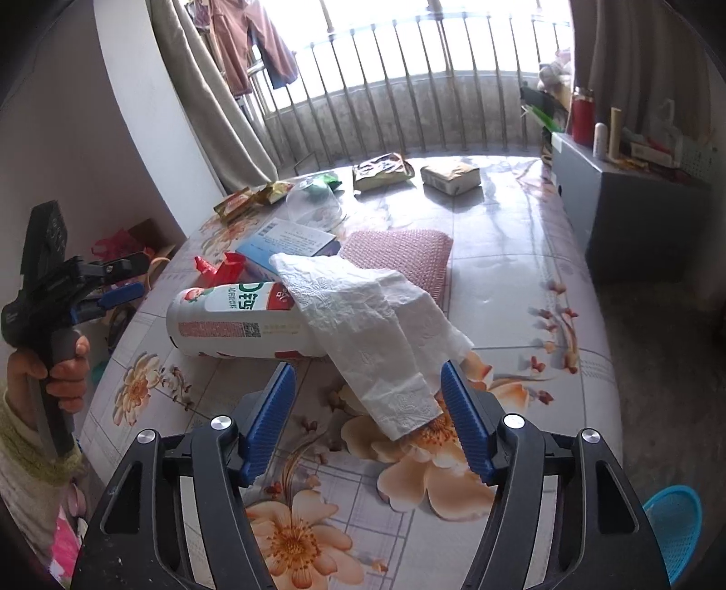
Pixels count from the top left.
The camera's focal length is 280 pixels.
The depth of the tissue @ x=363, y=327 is 159 mm.
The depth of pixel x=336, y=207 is 353 mm.
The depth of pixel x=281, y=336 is 171 mm.
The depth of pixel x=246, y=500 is 133 mm.
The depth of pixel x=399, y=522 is 112 mm.
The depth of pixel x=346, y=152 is 1932 mm.
